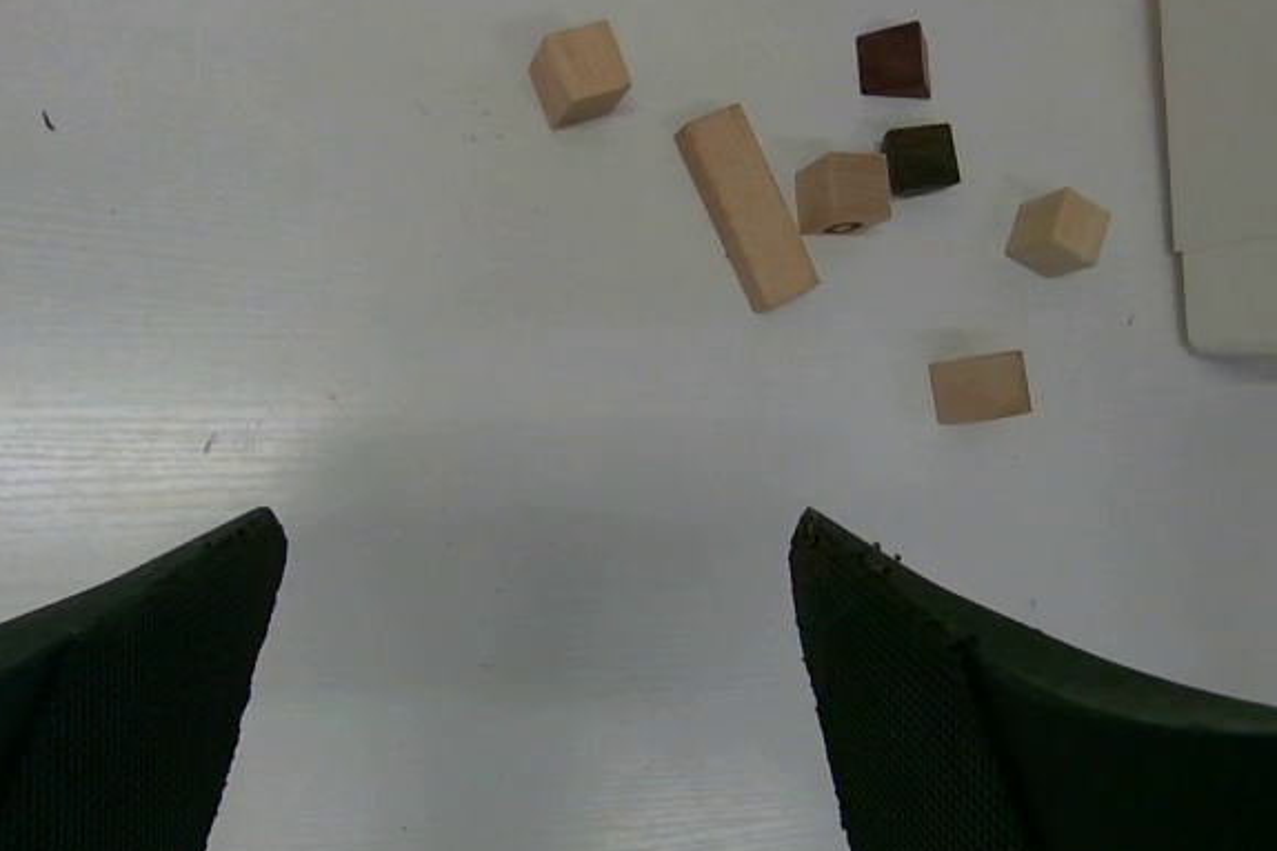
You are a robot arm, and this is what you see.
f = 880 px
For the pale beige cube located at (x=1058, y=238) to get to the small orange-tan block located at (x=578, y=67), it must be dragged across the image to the left.
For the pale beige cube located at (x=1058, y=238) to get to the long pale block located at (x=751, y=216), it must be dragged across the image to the left.
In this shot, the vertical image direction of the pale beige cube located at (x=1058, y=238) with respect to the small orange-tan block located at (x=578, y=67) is down.
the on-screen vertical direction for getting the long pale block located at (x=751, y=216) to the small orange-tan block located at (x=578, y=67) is up
